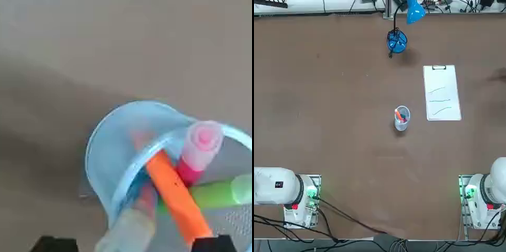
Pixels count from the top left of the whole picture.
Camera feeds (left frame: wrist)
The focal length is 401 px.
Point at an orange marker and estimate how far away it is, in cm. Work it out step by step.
Pixel: (181, 200)
Opposite edges: (165, 204), (188, 192)
Size in the image = sqrt((188 - 165)^2 + (204 - 192)^2) = 26 px
Real size: about 1.4 cm
Distance from the camera = focal length * real size / size in the image = 401 * 1.4 / 26 = 21.6 cm
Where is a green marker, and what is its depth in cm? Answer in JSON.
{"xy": [247, 188], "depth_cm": 19.2}
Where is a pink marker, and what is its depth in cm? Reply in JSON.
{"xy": [202, 147], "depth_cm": 16.7}
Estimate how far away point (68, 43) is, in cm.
24.8
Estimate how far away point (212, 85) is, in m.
0.29
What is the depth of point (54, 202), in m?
0.27
